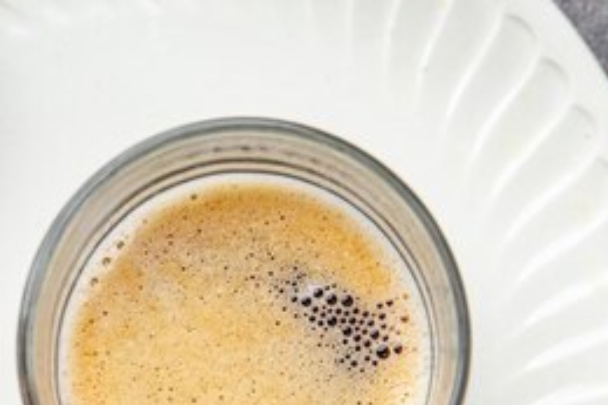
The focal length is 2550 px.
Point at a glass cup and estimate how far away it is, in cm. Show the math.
Position in the image: (206, 162)
Edge pixels: (19, 364), (454, 265)
Span in pixels = sqrt((454 - 19)**2 + (364 - 265)**2) = 446 px
Physical span ~ 7.4 cm
Distance = focal length * physical span / span in pixels = 2550 * 7.4 / 446 = 42.3 cm
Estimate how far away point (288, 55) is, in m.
0.43
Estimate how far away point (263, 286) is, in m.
0.43
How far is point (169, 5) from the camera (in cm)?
43.1
